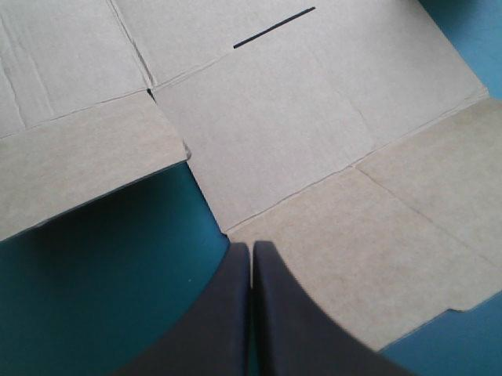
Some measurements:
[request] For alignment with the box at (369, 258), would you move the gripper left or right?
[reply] Should be right.
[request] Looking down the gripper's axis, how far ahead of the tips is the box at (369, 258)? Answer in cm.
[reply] 7 centimetres.
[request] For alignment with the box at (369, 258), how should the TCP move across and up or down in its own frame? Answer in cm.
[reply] It's 6 centimetres right and 5 centimetres down in the gripper's frame.
